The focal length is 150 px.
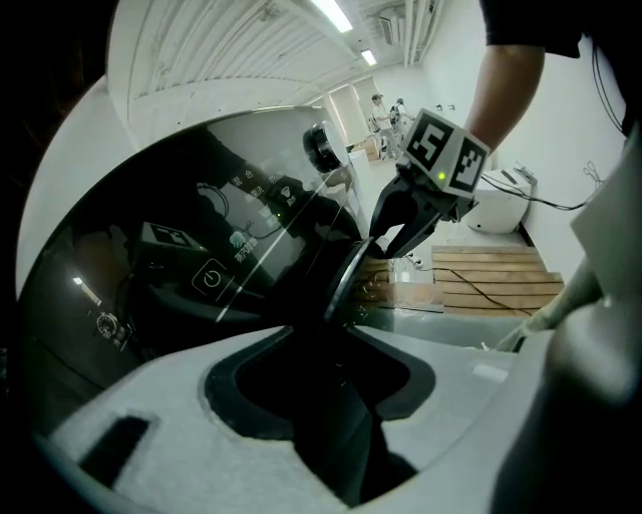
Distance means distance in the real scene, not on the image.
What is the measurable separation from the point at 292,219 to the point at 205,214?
0.220 ft

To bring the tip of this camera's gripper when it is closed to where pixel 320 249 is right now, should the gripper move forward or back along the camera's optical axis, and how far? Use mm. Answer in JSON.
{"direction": "forward", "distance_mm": 43}

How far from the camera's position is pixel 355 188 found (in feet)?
0.849

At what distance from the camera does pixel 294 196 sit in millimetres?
126

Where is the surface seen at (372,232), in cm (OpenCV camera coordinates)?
(8.4, -3.5, 24.3)

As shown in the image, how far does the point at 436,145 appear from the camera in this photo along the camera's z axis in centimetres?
10.8

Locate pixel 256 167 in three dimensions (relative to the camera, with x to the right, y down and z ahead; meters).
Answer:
(-0.047, -0.062, 0.095)

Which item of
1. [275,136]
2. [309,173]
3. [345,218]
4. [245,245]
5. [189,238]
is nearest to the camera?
[189,238]

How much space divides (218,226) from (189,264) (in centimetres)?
2.6

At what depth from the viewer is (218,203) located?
73mm

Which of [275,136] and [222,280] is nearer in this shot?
[222,280]

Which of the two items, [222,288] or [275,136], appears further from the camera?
[275,136]

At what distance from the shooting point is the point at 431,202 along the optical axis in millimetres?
157

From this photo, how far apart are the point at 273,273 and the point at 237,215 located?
0.151 feet

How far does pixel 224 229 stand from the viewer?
0.251 ft

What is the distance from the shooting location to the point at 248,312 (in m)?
0.086

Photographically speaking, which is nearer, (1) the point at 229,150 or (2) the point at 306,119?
(1) the point at 229,150

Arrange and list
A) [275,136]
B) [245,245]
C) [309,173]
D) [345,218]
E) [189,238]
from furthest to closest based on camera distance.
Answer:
[345,218], [309,173], [275,136], [245,245], [189,238]

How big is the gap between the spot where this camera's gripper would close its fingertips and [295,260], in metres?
0.058

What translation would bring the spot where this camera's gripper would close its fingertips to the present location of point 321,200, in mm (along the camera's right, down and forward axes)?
(-8, -112, 51)

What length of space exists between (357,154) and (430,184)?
322.9 centimetres

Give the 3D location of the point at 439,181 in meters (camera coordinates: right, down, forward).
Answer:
(0.115, -0.071, 0.118)

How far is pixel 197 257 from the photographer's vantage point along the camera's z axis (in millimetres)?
64

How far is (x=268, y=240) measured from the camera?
102 mm

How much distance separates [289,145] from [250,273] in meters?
0.121

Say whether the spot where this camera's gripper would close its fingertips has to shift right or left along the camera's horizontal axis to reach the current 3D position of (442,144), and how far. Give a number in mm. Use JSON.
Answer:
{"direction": "right", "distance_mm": 107}
